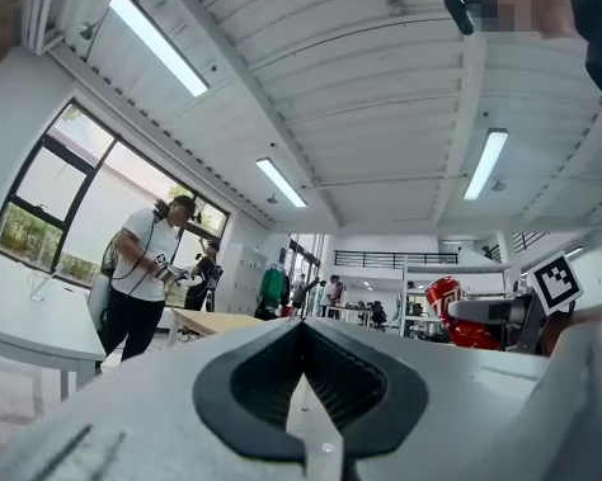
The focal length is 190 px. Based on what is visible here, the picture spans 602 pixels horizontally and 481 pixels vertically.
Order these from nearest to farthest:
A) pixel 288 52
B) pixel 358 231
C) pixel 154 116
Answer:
pixel 288 52, pixel 154 116, pixel 358 231

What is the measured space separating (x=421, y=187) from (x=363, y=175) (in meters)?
0.896

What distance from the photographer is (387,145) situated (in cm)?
195.7

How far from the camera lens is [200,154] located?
269.1 centimetres

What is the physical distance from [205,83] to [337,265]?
485.2 cm

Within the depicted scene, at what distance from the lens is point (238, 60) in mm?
1208

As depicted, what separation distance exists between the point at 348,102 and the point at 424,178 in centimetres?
151.3

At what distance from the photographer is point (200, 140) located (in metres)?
2.372

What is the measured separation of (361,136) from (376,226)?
7.252 ft

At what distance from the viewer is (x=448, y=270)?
278.0 cm

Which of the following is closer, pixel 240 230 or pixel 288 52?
pixel 288 52

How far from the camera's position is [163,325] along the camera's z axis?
2678mm

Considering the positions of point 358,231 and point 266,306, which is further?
point 266,306

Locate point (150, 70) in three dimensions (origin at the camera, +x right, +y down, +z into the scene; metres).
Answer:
(-1.656, -1.817, 1.275)

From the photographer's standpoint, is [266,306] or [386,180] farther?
[266,306]

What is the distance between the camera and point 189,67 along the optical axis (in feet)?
3.430

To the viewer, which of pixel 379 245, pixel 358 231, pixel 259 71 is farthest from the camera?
pixel 379 245

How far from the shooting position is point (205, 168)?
300.5 cm

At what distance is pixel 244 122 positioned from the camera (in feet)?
6.539

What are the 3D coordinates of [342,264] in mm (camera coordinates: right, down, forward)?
(1142, 677, 5244)

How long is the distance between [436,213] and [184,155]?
4320 millimetres

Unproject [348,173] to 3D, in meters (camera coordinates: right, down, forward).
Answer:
(0.689, -0.964, 2.599)

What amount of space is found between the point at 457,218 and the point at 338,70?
11.127 feet
